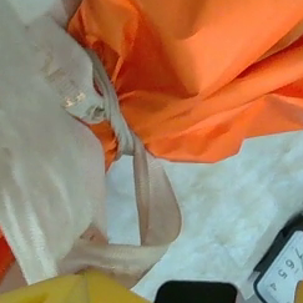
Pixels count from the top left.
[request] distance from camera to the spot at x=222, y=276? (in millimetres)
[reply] 529 millimetres.
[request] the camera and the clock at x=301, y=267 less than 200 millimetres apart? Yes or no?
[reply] No.
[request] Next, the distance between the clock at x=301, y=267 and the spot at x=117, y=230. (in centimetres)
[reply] 30.6 centimetres.
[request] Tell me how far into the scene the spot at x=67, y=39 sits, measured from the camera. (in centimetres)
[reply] 14.9 centimetres.
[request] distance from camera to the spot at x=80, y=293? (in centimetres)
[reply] 8.9 centimetres.
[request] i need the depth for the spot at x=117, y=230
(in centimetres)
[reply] 30.4 centimetres.
